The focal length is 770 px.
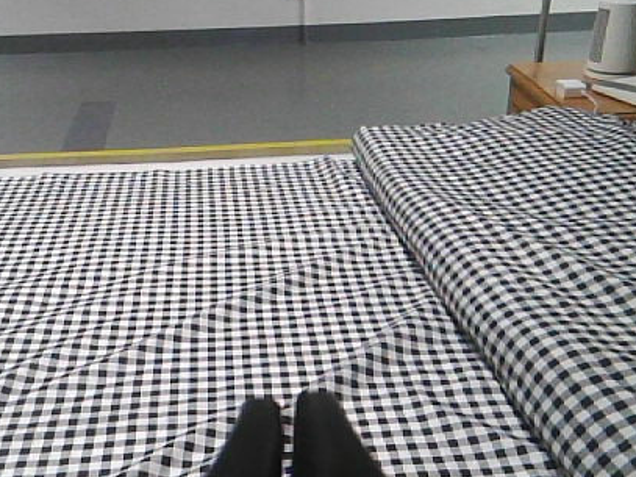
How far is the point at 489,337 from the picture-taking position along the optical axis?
2.857ft

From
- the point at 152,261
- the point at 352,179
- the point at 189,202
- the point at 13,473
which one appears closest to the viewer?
the point at 13,473

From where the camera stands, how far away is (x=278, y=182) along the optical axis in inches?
55.69

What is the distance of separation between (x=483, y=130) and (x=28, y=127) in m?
2.583

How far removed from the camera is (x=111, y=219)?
1.271 meters

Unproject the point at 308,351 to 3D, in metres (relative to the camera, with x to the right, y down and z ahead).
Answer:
(-0.011, 0.135, 0.922)

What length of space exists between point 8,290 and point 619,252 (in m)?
0.808

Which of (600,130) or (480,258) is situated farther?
(600,130)

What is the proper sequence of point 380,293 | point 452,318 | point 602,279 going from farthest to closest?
point 380,293, point 452,318, point 602,279

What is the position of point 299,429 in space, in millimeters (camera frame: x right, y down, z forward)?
(-2, 25, 101)

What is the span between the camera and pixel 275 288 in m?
1.055

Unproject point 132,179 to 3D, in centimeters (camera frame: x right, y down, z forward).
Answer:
(-34.7, -11.1, 143.9)

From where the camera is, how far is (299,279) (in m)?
1.080

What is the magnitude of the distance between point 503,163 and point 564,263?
35.9cm

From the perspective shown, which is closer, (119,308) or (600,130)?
(119,308)

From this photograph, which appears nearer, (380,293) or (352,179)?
(380,293)

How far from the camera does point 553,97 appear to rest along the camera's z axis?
6.191ft

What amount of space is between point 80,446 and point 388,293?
449mm

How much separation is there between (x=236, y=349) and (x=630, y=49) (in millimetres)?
1501

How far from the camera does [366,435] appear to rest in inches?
31.06

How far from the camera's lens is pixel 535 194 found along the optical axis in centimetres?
115.3

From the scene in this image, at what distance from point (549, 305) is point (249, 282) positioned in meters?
0.409

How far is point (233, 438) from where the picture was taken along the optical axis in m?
0.098
